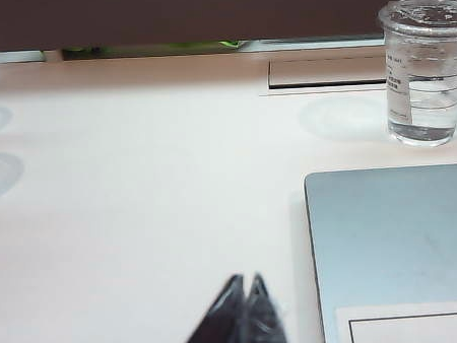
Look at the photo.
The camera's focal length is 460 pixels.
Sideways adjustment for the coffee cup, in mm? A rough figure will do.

128 millimetres right.

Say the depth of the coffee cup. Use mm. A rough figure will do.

398 millimetres.

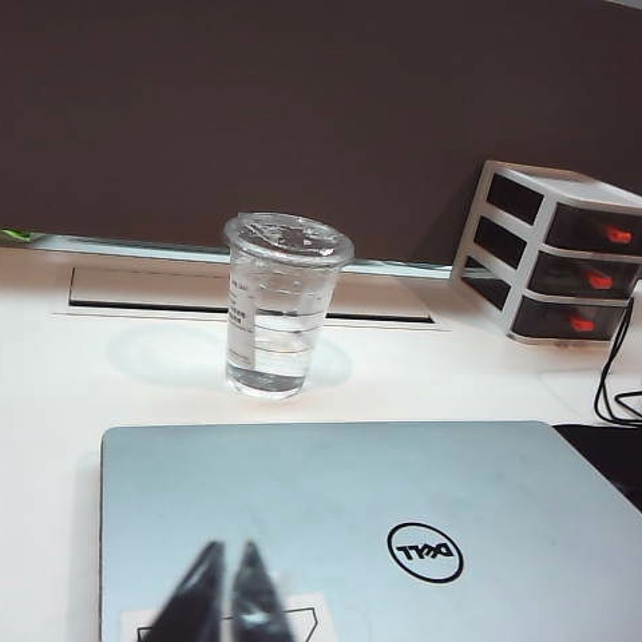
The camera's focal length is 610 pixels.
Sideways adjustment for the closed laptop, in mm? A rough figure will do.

59 millimetres right.

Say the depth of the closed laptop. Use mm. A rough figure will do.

322 millimetres.

